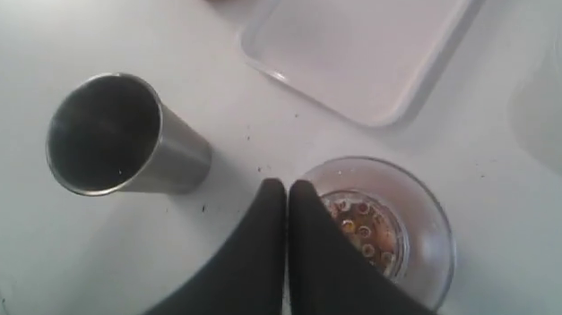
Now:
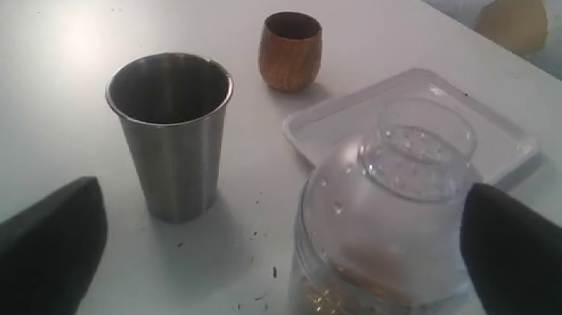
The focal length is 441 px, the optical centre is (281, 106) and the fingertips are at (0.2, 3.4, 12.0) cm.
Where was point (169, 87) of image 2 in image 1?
[103, 121]
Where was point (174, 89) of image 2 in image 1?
[109, 119]
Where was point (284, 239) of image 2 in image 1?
[288, 160]
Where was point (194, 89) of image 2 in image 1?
[126, 104]
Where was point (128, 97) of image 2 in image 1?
[82, 163]
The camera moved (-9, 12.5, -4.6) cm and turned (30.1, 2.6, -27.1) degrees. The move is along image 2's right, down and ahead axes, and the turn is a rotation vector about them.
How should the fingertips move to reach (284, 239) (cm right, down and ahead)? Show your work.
In image 1: (288, 160)
Lens distortion: small
Without the rotation = (288, 160) rotated by (-30.1, -2.6, 27.1) degrees = (172, 420)
Parallax in y = 420 − 239 = 181 px
Pixels from centre = 420 − 106 = 314 px
Depth = (focal length × move down − pixels from centre × move ahead) ÷ parallax = (441 × 12.5 − 314 × (-4.6)) ÷ 181 = (5512.5 − (-1444.4)) ÷ 181 = 6956.9 ÷ 181 = 38.4 cm
Right of the camera = (x − centre x) × depth ÷ focal length = (284 − 281) × 38.4 ÷ 441 = 0.3 cm
Down from the camera = (y − centre y) × depth ÷ focal length = (239 − 106) × 38.4 ÷ 441 = 11.6 cm
Offset = (right, down, depth) − fingertips = (0.3, 11.6, 38.4) − (0.2, 3.4, 12.0) = (0.1, 8.2, 26.4) cm
Between the fingers? no
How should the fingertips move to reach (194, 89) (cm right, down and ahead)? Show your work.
In image 1: (126, 104)
Lens distortion: small
Without the rotation = (126, 104) rotated by (-30.1, -2.6, 27.1) degrees = (49, 260)
Parallax in y = 260 − 89 = 171 px
Pixels from centre = 260 − 106 = 154 px
Depth = (focal length × move down − pixels from centre × move ahead) ÷ parallax = (441 × 12.5 − 154 × (-4.6)) ÷ 171 = (5512.5 − (-708.4)) ÷ 171 = 6220.9 ÷ 171 = 36.4 cm
Right of the camera = (x − centre x) × depth ÷ focal length = (194 − 281) × 36.4 ÷ 441 = -7.2 cm
Down from the camera = (y − centre y) × depth ÷ focal length = (89 − 106) × 36.4 ÷ 441 = -1.4 cm
Offset = (right, down, depth) − fingertips = (-7.2, -1.4, 36.4) − (0.2, 3.4, 12.0) = (-7.4, -4.8, 24.4) cm
Between the fingers? no
